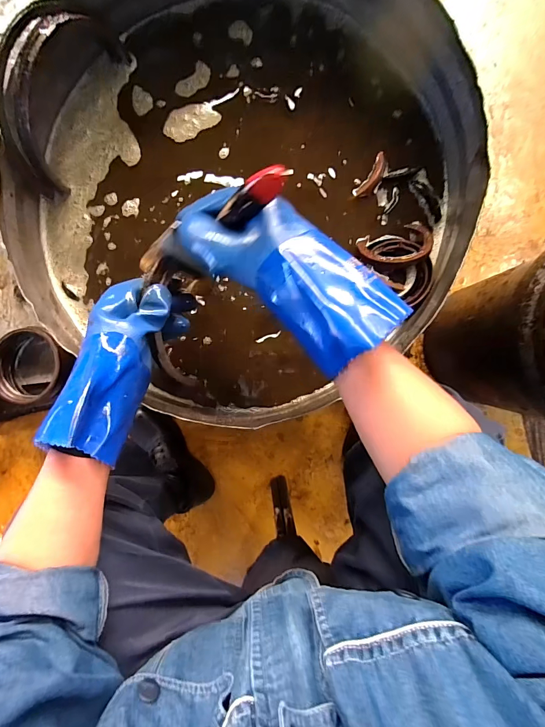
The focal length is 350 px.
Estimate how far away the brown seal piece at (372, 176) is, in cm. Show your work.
Edges: (384, 153), (354, 198)
Real size: about 7.0 cm
Size in the image = sqrt((384 - 354)^2 + (198 - 153)^2) = 54 px
Distance = focal length * real size / size in the image = 350 * 7.0 / 54 = 45.4 cm
